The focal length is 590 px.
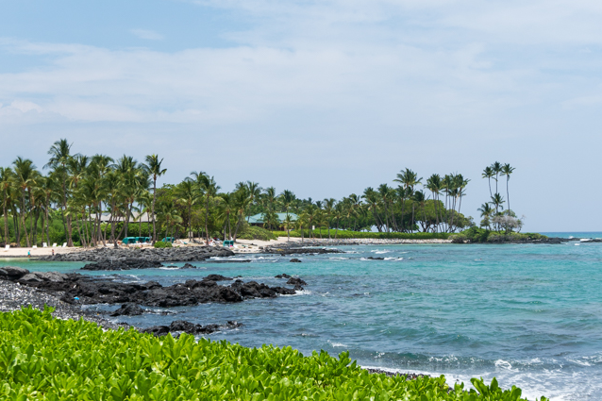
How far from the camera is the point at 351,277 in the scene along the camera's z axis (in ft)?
128

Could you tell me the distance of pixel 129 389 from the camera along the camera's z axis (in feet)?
13.0

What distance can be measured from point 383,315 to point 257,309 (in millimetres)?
5318

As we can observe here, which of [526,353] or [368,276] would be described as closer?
[526,353]

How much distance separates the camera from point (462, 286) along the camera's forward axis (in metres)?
31.7

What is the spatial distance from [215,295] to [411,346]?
41.5 feet

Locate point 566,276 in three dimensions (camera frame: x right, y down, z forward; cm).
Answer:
(1706, 495, 3741)

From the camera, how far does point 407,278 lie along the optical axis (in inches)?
1465

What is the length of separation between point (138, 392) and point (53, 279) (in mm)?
30870

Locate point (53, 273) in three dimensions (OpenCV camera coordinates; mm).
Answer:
(-14361, 4259, 34044)

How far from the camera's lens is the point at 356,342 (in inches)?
629

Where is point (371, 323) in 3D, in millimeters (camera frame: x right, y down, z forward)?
(2344, 4107, 19380)

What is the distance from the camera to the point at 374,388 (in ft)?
14.3

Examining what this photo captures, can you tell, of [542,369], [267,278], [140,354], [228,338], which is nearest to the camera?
[140,354]

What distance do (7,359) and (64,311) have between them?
53.6 ft

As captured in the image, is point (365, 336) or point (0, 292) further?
point (0, 292)

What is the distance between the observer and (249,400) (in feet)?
12.1

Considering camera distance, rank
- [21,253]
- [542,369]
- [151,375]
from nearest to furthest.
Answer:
[151,375]
[542,369]
[21,253]

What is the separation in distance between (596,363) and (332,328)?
25.8 ft

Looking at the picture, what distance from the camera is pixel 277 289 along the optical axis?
2939cm

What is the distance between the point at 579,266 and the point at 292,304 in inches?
1305

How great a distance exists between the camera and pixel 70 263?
193ft

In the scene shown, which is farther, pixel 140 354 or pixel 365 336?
pixel 365 336
